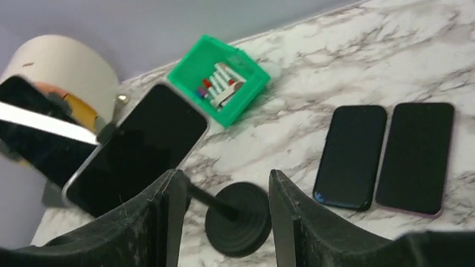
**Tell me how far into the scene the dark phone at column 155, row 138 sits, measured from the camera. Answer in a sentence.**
The distance between the camera and the dark phone at column 155, row 138 comes out to 0.327 m.

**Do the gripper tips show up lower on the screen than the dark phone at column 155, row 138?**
Yes.

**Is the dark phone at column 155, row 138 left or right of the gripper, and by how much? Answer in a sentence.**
The lateral shift required before the jaws line up with the dark phone at column 155, row 138 is 0.077 m to the left.

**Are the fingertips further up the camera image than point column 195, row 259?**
Yes.

